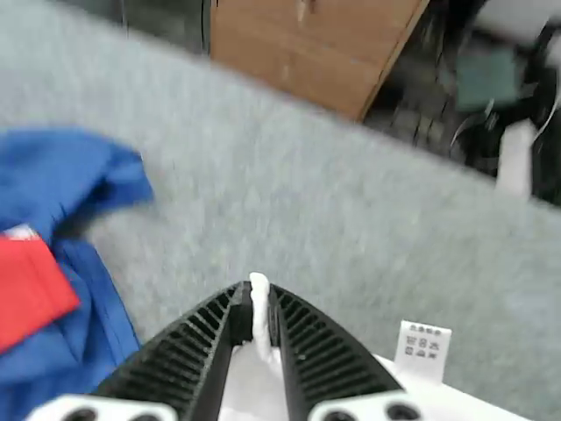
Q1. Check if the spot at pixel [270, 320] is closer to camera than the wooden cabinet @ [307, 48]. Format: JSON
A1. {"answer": true}

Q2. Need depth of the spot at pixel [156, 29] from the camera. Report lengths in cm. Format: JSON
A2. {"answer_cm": 129.8}

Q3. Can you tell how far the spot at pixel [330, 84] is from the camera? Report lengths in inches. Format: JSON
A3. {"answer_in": 45.5}

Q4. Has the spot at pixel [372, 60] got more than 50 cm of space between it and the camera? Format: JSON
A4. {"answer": true}

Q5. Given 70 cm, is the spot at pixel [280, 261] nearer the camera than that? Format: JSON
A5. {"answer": true}

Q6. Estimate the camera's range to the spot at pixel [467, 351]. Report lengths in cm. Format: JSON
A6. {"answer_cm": 31.4}

